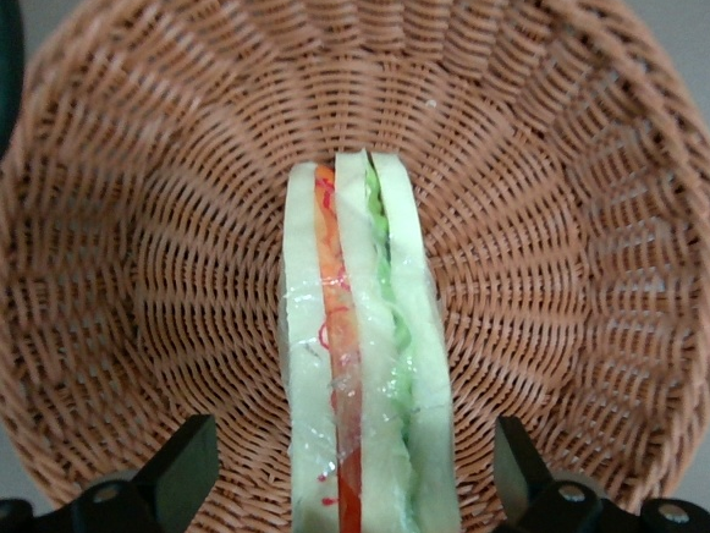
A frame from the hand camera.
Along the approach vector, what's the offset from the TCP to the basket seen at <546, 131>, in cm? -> 6.0 centimeters
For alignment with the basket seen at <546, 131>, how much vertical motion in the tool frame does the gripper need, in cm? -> 10.5 centimeters up
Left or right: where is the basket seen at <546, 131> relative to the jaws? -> right
